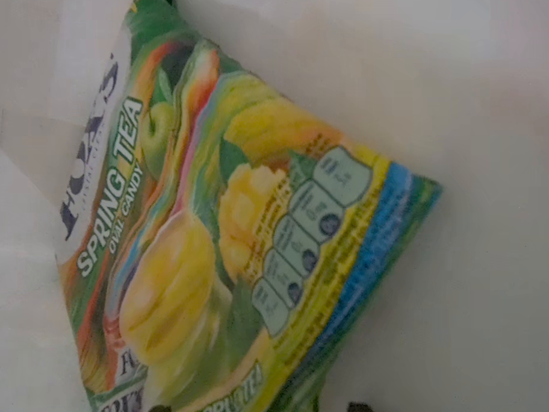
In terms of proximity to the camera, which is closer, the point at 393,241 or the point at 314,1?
the point at 393,241

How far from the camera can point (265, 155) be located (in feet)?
0.311

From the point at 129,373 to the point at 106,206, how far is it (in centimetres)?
5.6

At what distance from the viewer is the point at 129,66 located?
14.4cm

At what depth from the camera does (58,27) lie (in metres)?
0.157

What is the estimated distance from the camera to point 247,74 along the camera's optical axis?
0.343 ft

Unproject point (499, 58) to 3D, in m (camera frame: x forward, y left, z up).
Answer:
(0.085, -0.046, 0.028)

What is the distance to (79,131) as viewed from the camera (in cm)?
17.3

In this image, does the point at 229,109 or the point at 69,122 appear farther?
the point at 69,122

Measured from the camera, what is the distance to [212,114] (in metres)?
0.108

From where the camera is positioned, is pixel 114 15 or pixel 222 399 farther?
pixel 114 15

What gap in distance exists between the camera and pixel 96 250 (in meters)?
0.149

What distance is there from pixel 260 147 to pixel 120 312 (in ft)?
0.240

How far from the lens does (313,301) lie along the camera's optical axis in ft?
0.276

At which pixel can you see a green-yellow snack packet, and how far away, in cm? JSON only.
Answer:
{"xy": [220, 215], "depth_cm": 10.2}

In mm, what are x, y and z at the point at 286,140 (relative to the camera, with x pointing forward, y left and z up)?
(92, -2, 14)

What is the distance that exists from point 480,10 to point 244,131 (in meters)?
0.057

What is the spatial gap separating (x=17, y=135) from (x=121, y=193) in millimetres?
63
